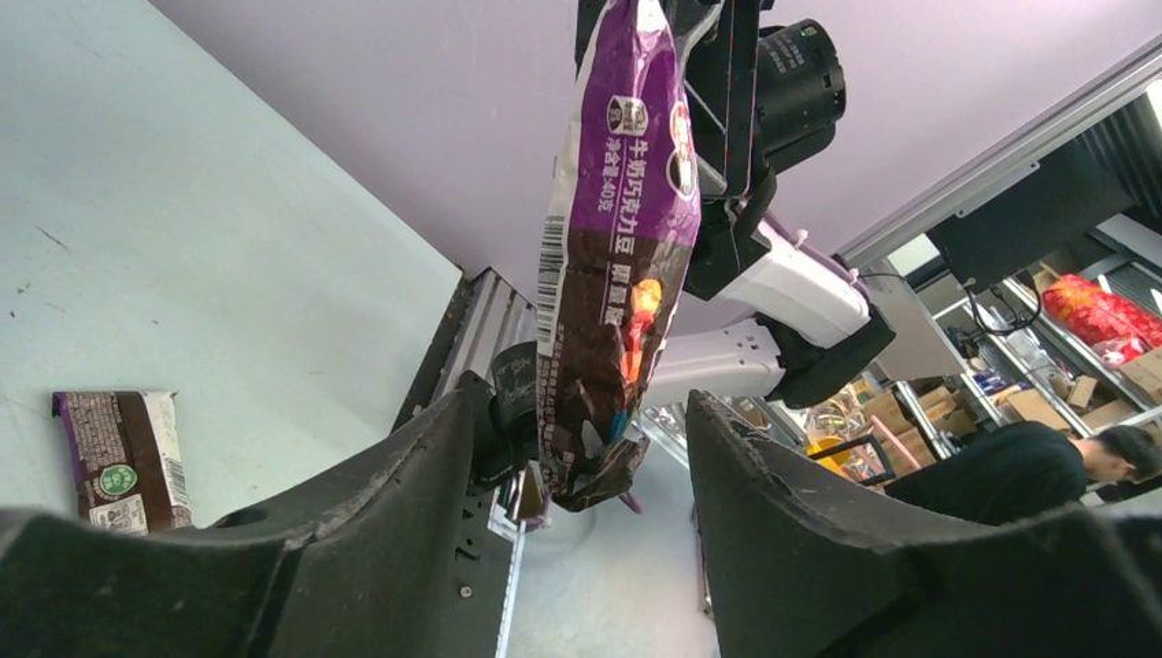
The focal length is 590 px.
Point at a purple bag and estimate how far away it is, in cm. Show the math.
Location: (622, 220)
Opposite edges: (543, 243), (685, 267)
Apparent span = sqrt((685 - 543)^2 + (267 - 243)^2) = 144 px
Actual span: about 3.0 cm
Distance = focal length * actual span / apparent span = 590 * 3.0 / 144 = 12.3 cm
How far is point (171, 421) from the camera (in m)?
0.367
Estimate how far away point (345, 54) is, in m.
0.661
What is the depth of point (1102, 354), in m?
3.181
